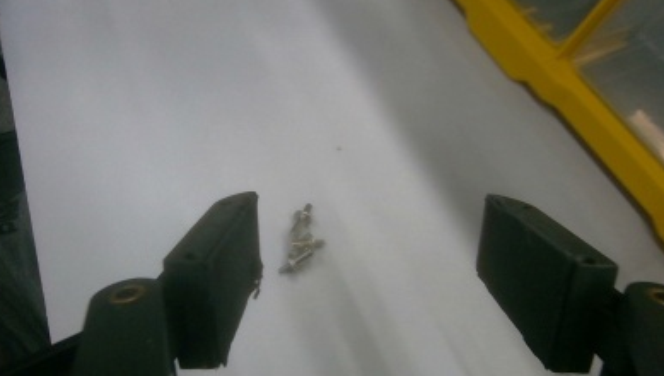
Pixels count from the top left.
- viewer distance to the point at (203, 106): 19.7 cm.
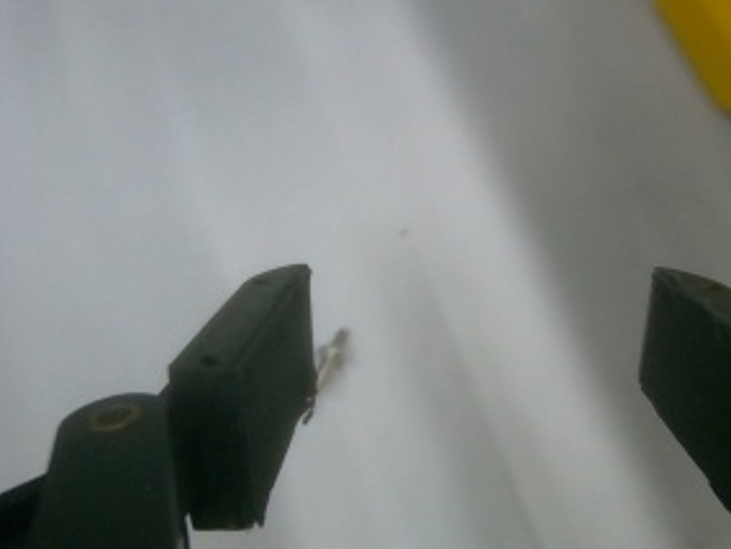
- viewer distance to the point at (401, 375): 16.6 cm.
